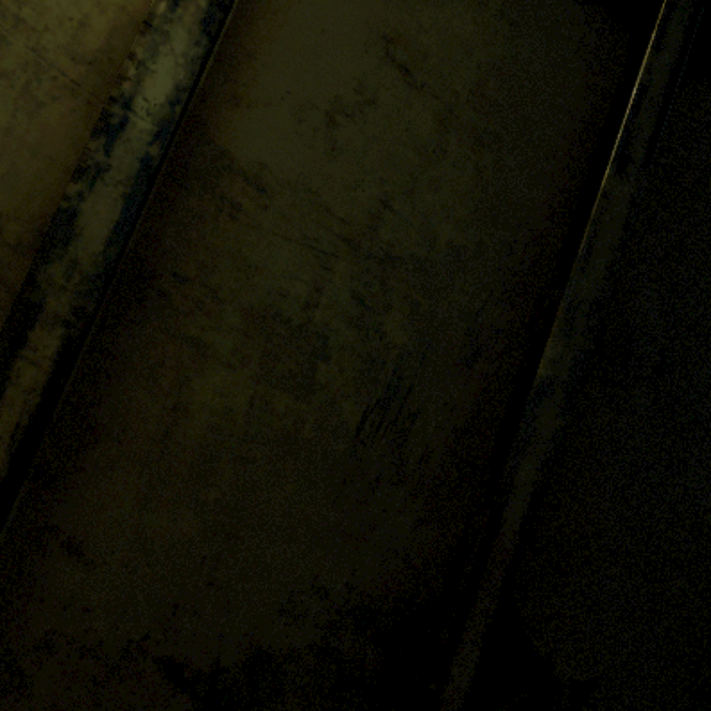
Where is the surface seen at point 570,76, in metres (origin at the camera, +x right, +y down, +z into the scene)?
(0.59, -0.77, 1.65)

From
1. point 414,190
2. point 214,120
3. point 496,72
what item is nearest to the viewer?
point 214,120

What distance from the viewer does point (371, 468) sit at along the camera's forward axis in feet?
4.60

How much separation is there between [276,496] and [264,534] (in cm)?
9

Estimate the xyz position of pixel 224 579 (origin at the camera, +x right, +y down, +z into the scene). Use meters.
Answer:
(-0.30, 0.51, 1.27)

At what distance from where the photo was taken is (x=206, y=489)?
127 cm

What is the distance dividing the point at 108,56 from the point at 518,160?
1.03 m

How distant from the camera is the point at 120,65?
124cm

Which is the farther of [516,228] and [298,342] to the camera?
[516,228]

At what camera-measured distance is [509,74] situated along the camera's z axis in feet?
5.17

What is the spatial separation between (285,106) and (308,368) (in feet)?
2.02

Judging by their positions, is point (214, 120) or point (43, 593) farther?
point (214, 120)

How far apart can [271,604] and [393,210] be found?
993mm

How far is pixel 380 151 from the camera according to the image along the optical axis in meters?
1.44

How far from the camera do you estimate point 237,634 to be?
128 centimetres

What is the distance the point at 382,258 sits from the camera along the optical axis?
143 centimetres

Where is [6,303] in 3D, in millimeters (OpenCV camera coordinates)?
(-712, -103, 1143)

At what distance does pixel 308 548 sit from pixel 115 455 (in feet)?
1.62

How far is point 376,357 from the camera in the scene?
142 cm

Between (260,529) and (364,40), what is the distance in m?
1.20

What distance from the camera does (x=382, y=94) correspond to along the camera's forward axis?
4.75 feet

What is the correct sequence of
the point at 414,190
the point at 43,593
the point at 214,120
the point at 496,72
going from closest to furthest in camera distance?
the point at 43,593
the point at 214,120
the point at 414,190
the point at 496,72

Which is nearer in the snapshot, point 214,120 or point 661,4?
point 214,120
